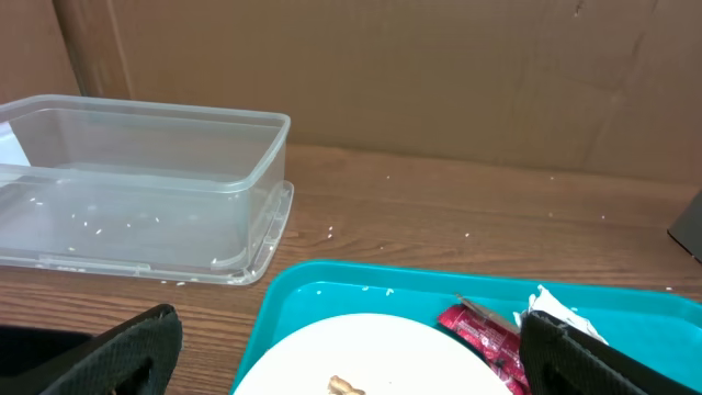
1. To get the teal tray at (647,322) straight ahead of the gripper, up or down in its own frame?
Down
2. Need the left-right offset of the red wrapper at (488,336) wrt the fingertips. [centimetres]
Right by 10.6 centimetres
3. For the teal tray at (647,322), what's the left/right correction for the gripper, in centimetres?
Right by 27.0 centimetres
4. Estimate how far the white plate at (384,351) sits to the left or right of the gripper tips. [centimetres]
Right by 2.4 centimetres
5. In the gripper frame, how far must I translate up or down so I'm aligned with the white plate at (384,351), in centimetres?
Down by 14.4 centimetres
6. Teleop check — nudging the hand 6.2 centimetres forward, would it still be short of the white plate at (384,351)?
Yes
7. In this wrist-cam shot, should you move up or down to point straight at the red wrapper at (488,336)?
Down
